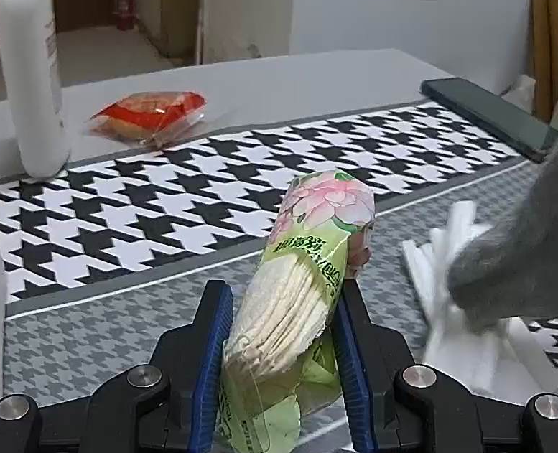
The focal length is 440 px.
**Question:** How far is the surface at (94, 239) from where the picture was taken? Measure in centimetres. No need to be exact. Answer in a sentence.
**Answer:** The estimated depth of the surface at (94, 239) from the camera is 24cm.

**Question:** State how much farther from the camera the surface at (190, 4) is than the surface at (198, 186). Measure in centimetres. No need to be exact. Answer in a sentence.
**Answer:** The camera's distance to the surface at (190, 4) is greater than its distance to the surface at (198, 186) by 217cm.

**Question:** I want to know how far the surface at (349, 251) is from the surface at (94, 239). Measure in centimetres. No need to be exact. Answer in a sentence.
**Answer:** The surface at (349, 251) and the surface at (94, 239) are 17cm apart.

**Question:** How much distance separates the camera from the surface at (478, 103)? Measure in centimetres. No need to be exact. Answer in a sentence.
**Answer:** The camera is separated from the surface at (478, 103) by 41cm.

